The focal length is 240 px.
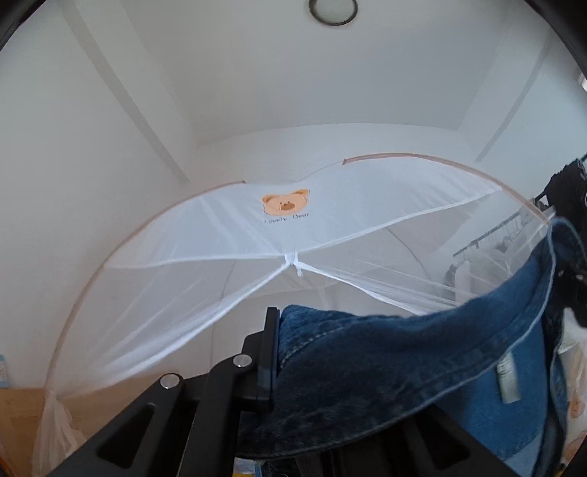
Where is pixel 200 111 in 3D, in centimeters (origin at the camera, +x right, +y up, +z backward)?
(-92.1, 130.3, -197.9)

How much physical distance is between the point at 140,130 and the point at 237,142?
94.7cm

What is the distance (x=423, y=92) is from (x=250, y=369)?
8.864 feet

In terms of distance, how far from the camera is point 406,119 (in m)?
2.02

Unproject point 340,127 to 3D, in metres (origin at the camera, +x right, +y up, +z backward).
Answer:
(0.448, 1.056, -2.013)

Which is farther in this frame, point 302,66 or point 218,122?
point 218,122

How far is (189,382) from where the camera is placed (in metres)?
0.07

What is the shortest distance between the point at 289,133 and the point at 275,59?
0.74 metres

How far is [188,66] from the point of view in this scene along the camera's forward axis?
1.49m

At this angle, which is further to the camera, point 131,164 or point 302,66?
point 302,66

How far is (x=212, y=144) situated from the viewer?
2140 mm

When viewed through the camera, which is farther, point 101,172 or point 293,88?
point 293,88

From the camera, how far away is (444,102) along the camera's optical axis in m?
1.84

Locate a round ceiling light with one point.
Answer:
(333, 8)

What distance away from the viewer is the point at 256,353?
81 millimetres

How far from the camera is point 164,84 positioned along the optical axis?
1.56m

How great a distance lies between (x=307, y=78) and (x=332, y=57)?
317 millimetres

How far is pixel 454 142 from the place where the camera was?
180.9cm
